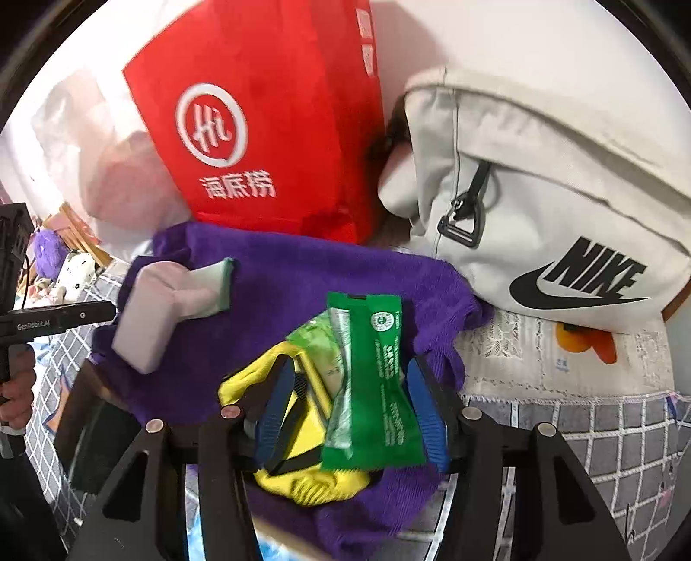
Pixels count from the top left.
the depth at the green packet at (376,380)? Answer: The camera is 0.148 metres from the green packet at (376,380).
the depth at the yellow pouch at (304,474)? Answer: The camera is 0.120 metres from the yellow pouch at (304,474).
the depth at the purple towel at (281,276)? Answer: The camera is 0.255 metres from the purple towel at (281,276).
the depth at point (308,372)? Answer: The camera is 0.152 metres from point (308,372).
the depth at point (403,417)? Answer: The camera is 0.130 metres from point (403,417).
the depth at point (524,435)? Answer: The camera is 0.060 metres from point (524,435).
